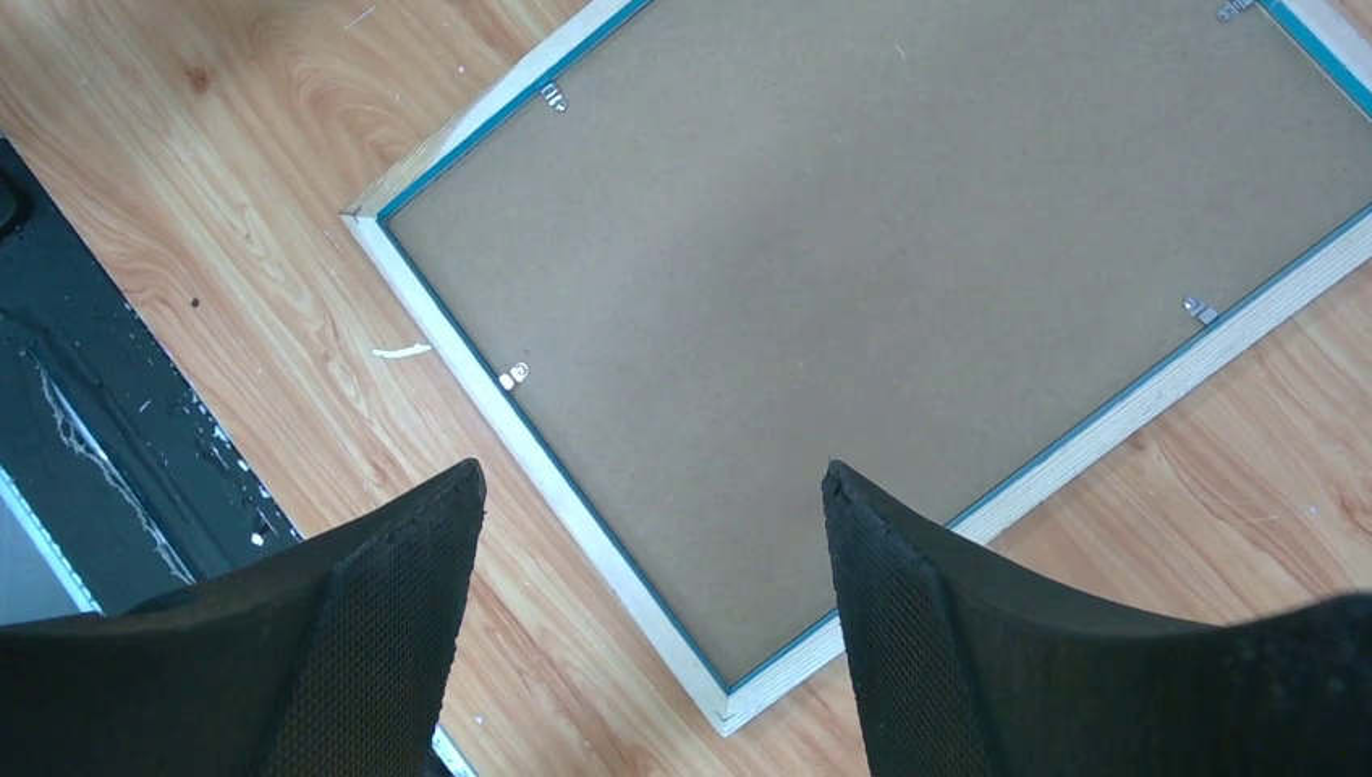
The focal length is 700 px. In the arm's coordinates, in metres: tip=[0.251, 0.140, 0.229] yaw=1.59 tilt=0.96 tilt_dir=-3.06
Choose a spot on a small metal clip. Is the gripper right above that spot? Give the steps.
Small metal clip: at (550, 89)
Where the gripper would land: (704, 461)
Offset right in the picture ≈ -0.083 m
Offset up in the picture ≈ 0.202 m
Picture right, in the arm's axes = (cos(yaw), sin(yaw)) = (cos(1.59), sin(1.59)) = (-0.019, 1.000)
Picture up, in the arm's axes = (-sin(yaw), cos(yaw)) = (-1.000, -0.019)
Move = offset right * picture right + offset up * picture up = -0.083 * (-0.019, 1.000) + 0.202 * (-1.000, -0.019) = (-0.200, -0.087) m
Goal = tip + move = (0.251, 0.140) + (-0.200, -0.087) = (0.051, 0.053) m
Distance to move = sqrt((-0.200)^2 + (-0.087)^2) = 0.218 m
Lined up (within 0.02 m)? 0.218 >= 0.02, so no
